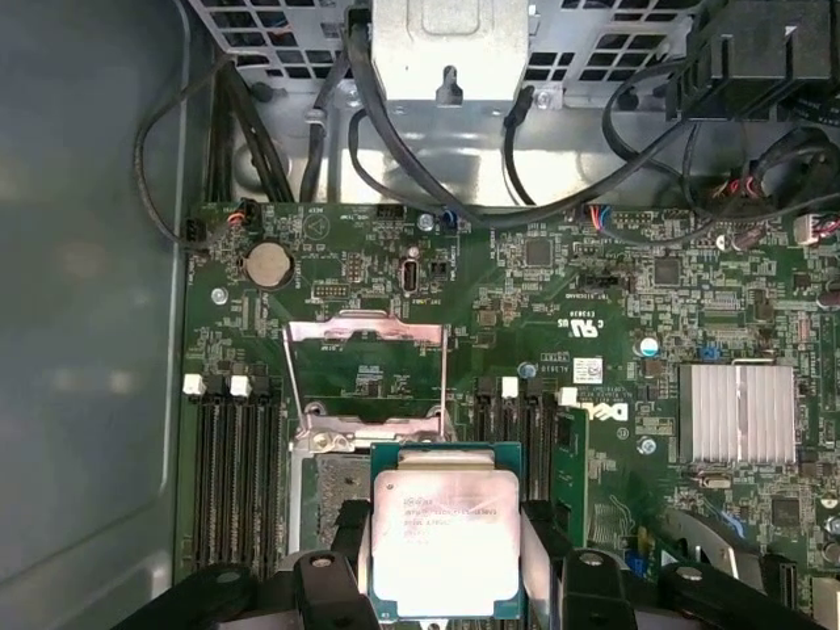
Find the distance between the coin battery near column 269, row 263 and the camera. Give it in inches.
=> ~9.2 inches.
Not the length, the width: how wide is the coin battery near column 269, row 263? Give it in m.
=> ~0.022 metres.
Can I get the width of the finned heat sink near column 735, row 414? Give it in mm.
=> ~46 millimetres.
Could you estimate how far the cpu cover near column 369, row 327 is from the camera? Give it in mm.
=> ~236 millimetres.
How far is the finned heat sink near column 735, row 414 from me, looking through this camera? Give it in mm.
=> ~220 millimetres.
